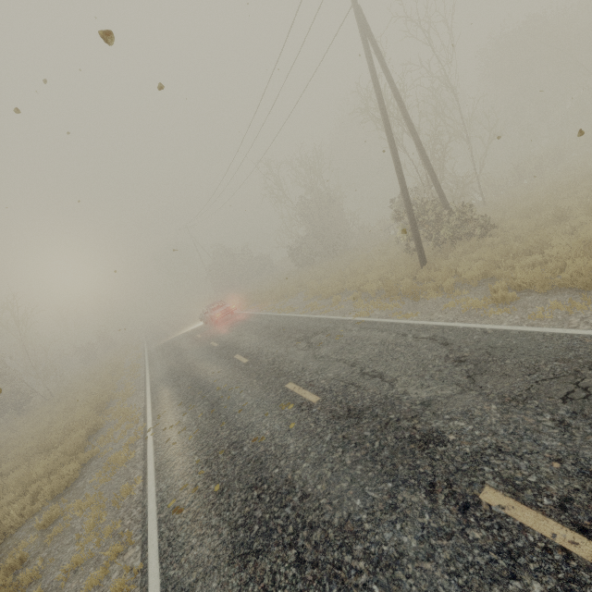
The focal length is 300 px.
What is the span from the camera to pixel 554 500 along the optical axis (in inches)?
113

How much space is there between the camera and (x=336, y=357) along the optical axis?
26.0 feet

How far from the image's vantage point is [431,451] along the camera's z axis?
396 centimetres

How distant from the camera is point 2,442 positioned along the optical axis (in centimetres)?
1608

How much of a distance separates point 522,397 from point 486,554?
7.39 ft

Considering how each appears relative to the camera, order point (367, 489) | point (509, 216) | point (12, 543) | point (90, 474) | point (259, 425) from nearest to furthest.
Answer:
point (367, 489), point (259, 425), point (12, 543), point (90, 474), point (509, 216)

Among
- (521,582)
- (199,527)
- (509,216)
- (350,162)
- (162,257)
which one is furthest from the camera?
(162,257)

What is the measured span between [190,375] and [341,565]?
10.6 metres

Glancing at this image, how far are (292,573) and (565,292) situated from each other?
754 cm

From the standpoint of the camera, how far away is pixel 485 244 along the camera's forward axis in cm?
1155

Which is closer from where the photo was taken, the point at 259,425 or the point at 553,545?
the point at 553,545

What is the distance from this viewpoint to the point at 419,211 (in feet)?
46.8

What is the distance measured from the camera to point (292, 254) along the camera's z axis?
1193 inches

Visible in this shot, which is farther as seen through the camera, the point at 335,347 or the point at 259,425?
the point at 335,347

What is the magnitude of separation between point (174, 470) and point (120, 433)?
5247 millimetres

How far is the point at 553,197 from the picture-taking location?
13625 millimetres

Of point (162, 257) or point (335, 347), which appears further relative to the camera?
point (162, 257)

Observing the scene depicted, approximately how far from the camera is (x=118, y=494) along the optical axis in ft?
22.5

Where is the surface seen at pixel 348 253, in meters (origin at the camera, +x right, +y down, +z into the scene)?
(4.46, -3.59, 25.28)

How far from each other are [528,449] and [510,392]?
3.48ft

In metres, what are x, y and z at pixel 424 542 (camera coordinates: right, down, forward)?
(1.31, 2.52, 3.03)
